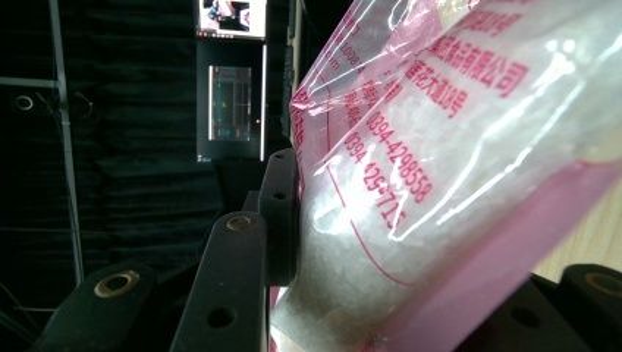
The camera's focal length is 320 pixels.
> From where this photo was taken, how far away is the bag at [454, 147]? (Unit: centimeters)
Around 5.4 cm.
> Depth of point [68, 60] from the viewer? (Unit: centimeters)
I'd say 168.6 cm.
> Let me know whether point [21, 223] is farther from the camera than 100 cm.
yes
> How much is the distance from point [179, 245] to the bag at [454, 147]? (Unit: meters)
Roughly 2.115 m.
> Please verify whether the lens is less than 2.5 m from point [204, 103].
yes
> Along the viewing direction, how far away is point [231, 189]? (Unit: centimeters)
Roughly 166.5 cm from the viewpoint.
